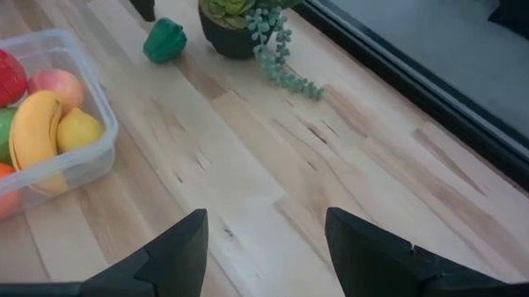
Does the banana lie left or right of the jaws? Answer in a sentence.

Relative to the gripper, the banana is on the left.

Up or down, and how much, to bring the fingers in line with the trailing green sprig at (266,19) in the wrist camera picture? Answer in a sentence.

In the end effector's frame, the trailing green sprig at (266,19)'s up/down displacement from the approach line is 3.8 inches up.

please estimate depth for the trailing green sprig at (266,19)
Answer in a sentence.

Measured from the camera, the trailing green sprig at (266,19) is 14.0 inches away.

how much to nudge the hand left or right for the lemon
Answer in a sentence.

The left/right displacement of the lemon relative to the tool tip is 6.2 inches left.

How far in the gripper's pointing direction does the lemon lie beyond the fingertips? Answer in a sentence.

Ignoring sideways offset, the lemon is ahead of the fingertips along the approach axis by 7.0 inches.

